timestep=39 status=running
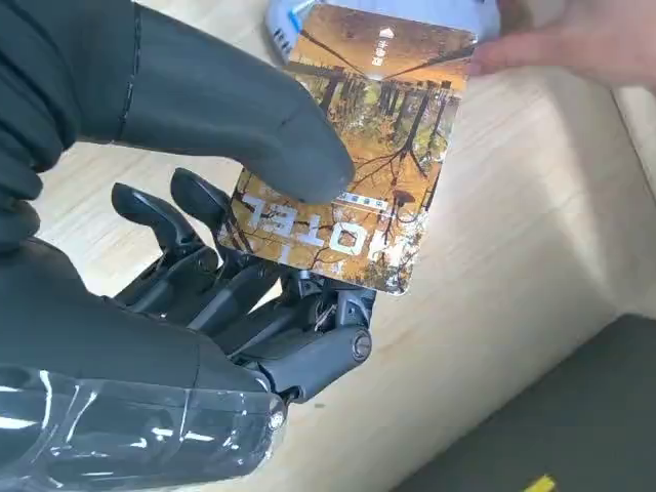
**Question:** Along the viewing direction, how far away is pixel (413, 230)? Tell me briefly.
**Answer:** Estimated at 12.2cm.

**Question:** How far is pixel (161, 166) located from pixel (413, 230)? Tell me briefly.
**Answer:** About 20.0cm apart.

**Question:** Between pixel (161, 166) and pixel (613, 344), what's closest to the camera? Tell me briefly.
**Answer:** Pixel (161, 166).

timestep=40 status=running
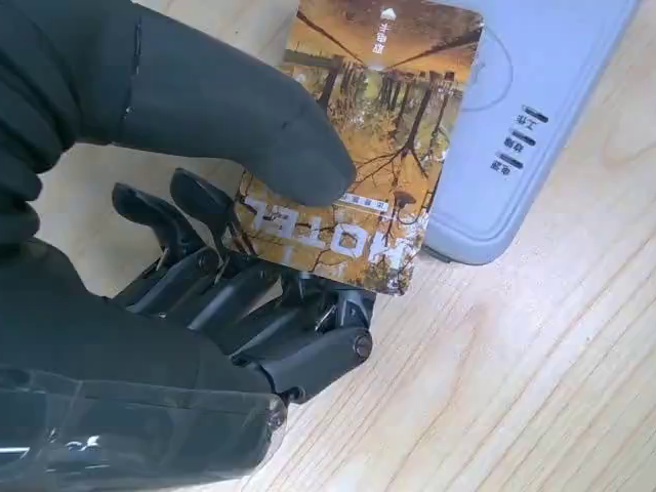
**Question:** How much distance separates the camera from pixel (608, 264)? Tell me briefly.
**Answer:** About 16.3cm from the camera.

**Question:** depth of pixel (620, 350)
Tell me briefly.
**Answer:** Depth: 16.6cm.

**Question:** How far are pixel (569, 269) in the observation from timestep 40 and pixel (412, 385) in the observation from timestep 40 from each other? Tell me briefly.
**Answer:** Roughly 7.3cm.

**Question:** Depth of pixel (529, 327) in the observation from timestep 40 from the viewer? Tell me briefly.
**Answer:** The depth is 16.4cm.

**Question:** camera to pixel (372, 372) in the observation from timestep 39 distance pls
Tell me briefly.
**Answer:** 34.8cm, roughly.

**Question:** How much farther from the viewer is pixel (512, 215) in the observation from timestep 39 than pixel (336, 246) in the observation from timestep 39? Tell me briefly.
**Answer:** 20.7cm more distance.

